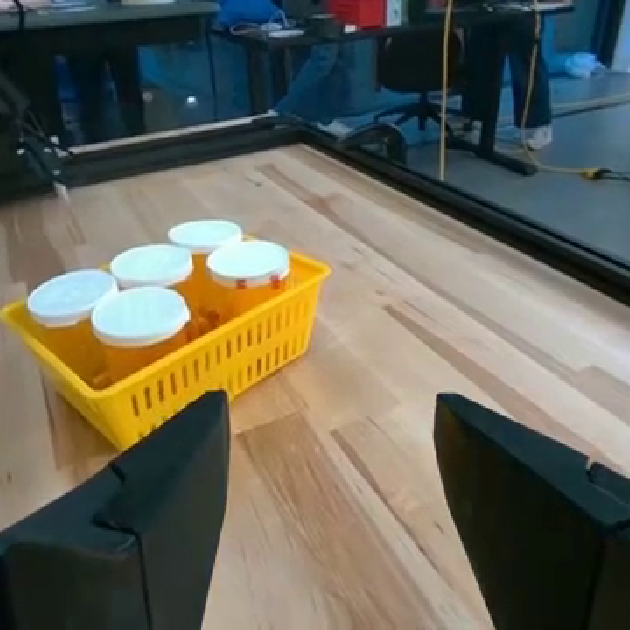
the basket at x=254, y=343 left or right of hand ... left
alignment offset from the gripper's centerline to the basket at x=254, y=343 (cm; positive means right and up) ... (-2.8, -6.4)
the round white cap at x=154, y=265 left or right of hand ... left
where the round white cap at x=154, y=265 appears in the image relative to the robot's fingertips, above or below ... above
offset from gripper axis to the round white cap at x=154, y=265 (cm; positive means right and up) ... (-8.3, -2.7)
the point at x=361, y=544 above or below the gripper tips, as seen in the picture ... below
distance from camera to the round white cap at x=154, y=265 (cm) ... 31.1
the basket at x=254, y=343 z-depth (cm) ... 30.4
